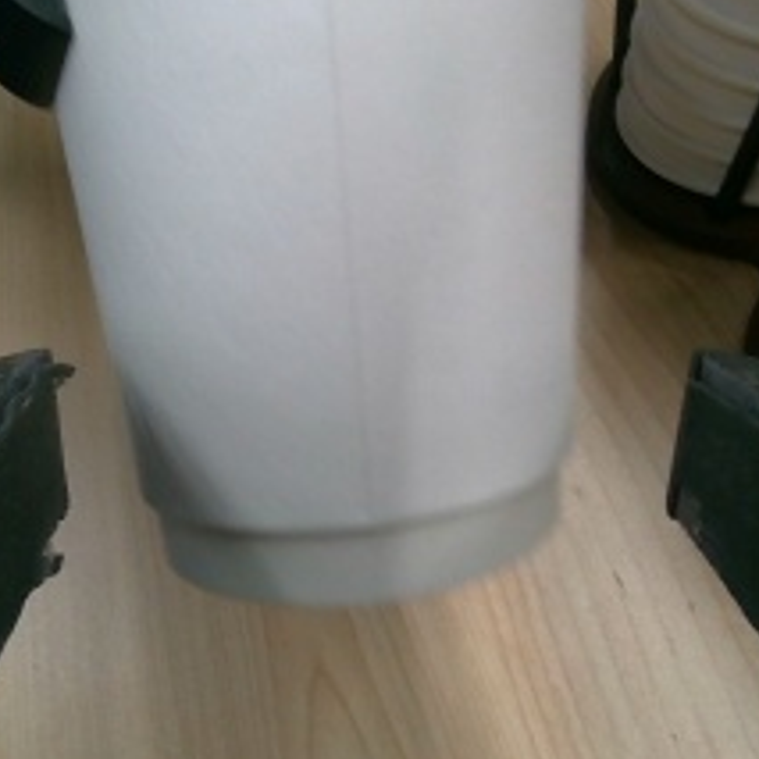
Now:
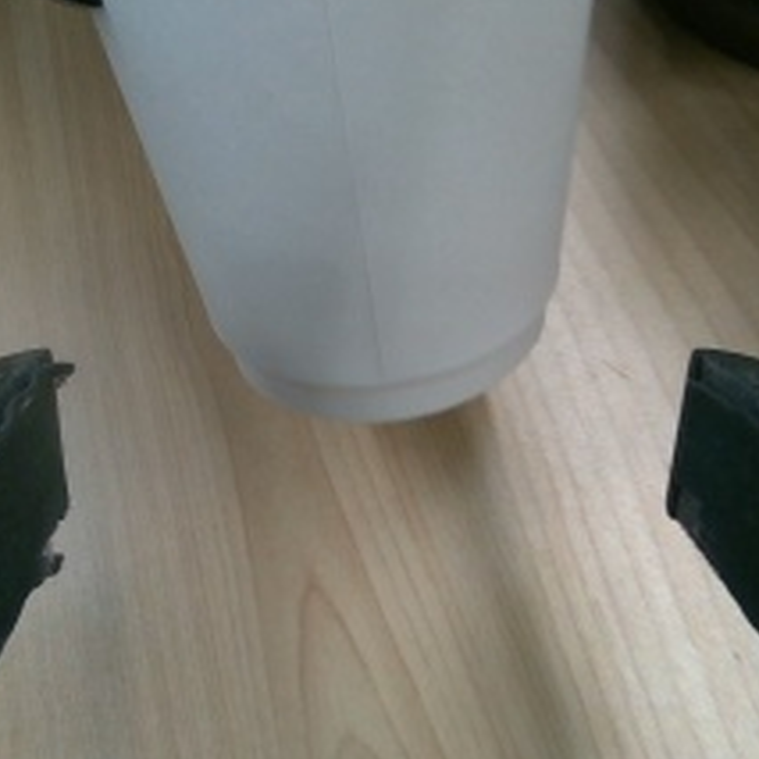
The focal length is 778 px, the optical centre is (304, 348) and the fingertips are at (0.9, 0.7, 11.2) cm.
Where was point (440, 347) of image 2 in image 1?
[442, 474]
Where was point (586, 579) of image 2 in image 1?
[548, 667]
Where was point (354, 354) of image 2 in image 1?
[343, 479]
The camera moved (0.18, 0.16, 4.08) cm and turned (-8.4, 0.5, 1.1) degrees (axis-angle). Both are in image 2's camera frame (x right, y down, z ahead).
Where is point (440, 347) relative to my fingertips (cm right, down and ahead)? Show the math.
Same point in image 1: (442, 474)
Lens distortion: small
With the camera's turn undone = (442, 474) rotated by (8.4, -0.5, -1.1) degrees = (435, 356)
Disparity in y = 356 - 347 = 9 px, too small to triangulate
Depth ~ 12.2 cm
Right of the camera = (x - centre x) * depth / focal length = (440 - 304) * 12.2 / 778 = 2.1 cm
Down from the camera = (y - centre y) * depth / focal length = (347 - 348) * 12.2 / 778 = 0.0 cm
From the fingertips = (right, down, depth) - fingertips = (2.1, 0.0, 12.2) - (0.9, 0.7, 11.2) = (1.2, -0.7, 1.0) cm
Would the fingertips close on that exact spot? maybe
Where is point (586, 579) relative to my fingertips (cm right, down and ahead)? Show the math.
Same point in image 1: (548, 667)
Lens distortion: small
With the camera's turn undone = (548, 667) rotated by (8.4, -0.5, -1.1) degrees = (534, 535)
Disparity in x = 534 - 586 = -52 px
Pixels from centre = 534 - 304 = 230 px
Depth = (focal length * move right - pixels from centre * move ahead) / disparity = (778 * 0.18 - 230 * 4.08) / (-52) = (140.04 - 938.4) / (-52) = -798.36 / (-52) = 15.4 cm
Right of the camera = (x - centre x) * depth / focal length = (586 - 304) * 15.4 / 778 = 5.6 cm
Down from the camera = (y - centre y) * depth / focal length = (579 - 348) * 15.4 / 778 = 4.6 cm
From the fingertips = (right, down, depth) - fingertips = (5.6, 4.6, 15.4) - (0.9, 0.7, 11.2) = (4.7, 3.9, 4.2) cm
Would the fingertips close on that exact spot? no
